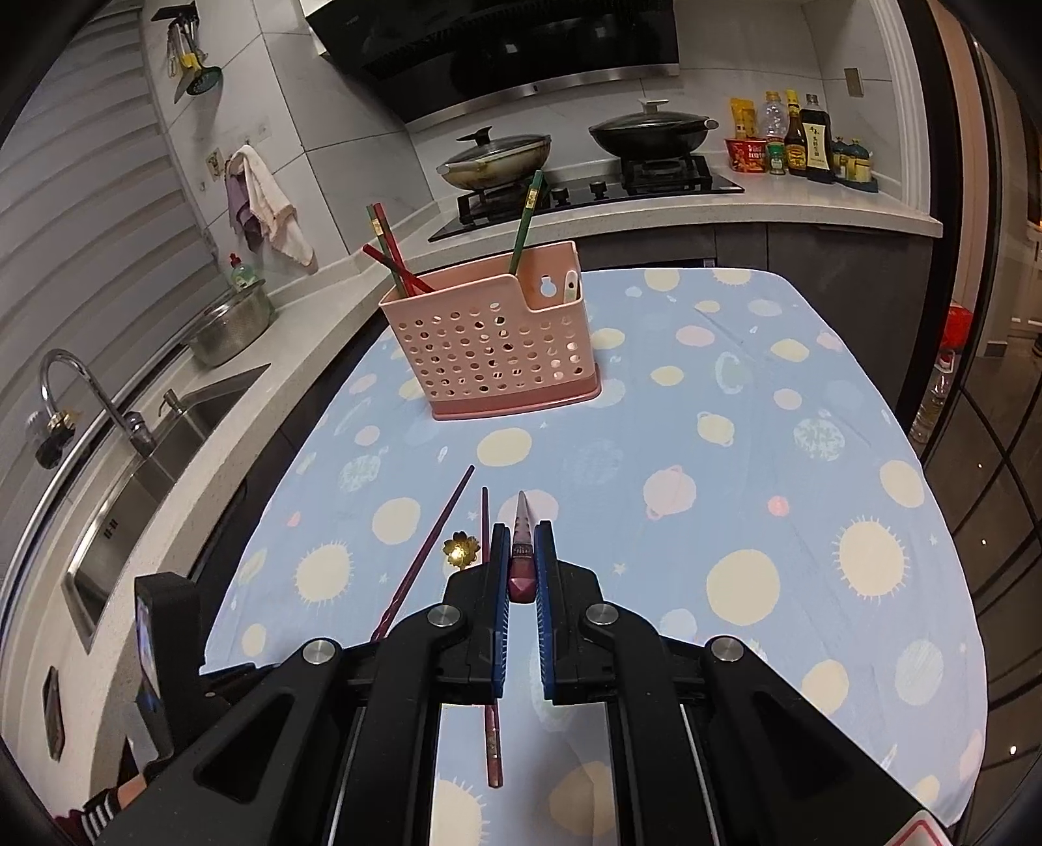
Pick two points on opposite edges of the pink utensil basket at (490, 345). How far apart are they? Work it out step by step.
True span: about 15.9 cm
Edges: (475, 260), (508, 414)
Span in the image = sqrt((508 - 475)^2 + (414 - 260)^2) = 157 px
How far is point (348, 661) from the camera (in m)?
0.063
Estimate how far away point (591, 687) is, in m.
0.062
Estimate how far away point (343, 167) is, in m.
0.785
